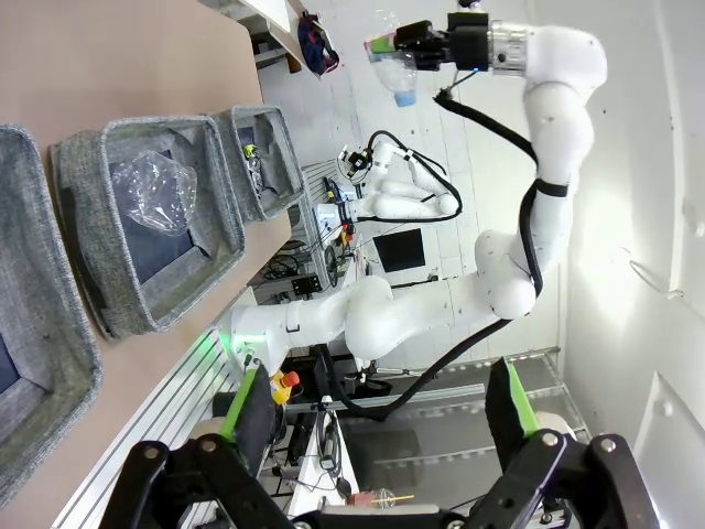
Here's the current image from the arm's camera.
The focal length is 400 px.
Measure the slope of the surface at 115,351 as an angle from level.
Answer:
around 0 deg
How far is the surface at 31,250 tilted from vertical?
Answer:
around 6 deg
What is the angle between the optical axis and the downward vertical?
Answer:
around 81 deg
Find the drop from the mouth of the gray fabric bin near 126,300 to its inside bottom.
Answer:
around 77 mm
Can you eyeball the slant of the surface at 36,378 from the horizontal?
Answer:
around 16 deg
